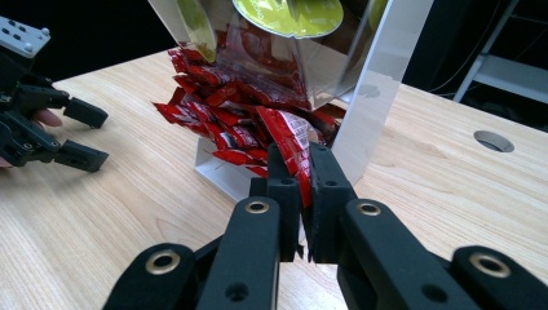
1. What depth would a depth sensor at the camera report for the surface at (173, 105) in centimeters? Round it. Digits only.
22
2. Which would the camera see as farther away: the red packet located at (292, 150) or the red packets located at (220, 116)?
red packets
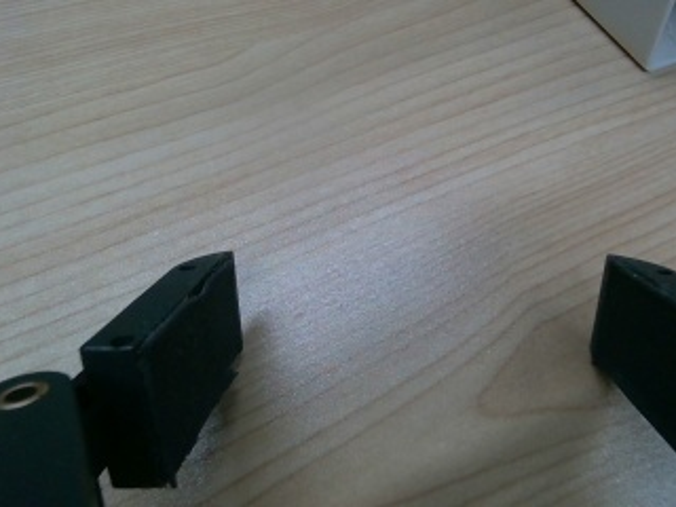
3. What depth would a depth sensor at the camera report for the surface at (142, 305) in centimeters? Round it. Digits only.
7
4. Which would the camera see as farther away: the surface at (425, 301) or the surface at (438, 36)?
surface at (438, 36)
